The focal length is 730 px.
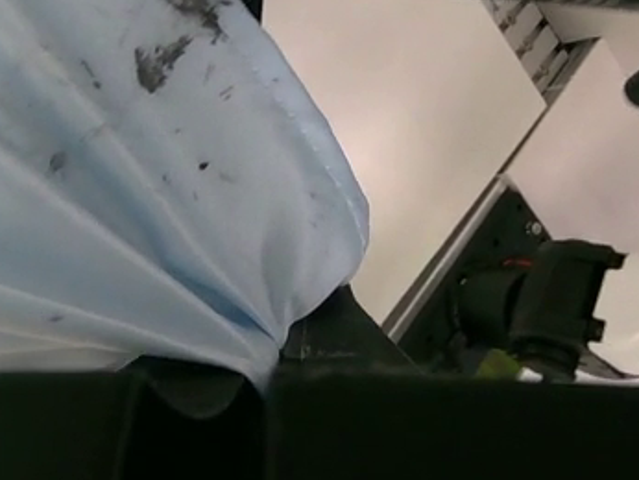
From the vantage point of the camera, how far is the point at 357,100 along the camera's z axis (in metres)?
0.529

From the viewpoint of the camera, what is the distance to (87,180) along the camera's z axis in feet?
0.333

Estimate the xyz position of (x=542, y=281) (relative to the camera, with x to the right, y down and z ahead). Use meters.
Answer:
(0.147, 0.027, 0.482)

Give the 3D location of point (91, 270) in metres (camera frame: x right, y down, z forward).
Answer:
(-0.031, 0.004, 0.101)

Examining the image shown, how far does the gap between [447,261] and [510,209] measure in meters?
0.079

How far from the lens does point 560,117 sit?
642mm

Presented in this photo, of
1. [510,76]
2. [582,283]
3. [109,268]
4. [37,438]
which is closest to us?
[37,438]

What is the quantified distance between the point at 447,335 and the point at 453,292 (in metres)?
0.033

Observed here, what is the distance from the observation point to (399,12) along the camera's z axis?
0.550 m

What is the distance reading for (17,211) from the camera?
10.1cm

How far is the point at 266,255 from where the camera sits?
0.110m

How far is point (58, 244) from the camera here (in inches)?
3.97

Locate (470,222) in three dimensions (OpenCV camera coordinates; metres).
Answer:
(0.121, -0.015, 0.587)

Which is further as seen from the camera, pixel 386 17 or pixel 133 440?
pixel 386 17

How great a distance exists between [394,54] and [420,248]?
0.494 ft

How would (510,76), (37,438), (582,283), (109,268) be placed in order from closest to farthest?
(37,438)
(109,268)
(582,283)
(510,76)

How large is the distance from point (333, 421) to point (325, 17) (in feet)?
1.673

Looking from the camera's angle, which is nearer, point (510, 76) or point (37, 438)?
point (37, 438)

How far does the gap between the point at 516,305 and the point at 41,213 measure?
442 millimetres

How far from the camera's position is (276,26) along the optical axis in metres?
0.492

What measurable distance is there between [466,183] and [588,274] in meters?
0.152

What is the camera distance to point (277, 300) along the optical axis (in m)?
0.104
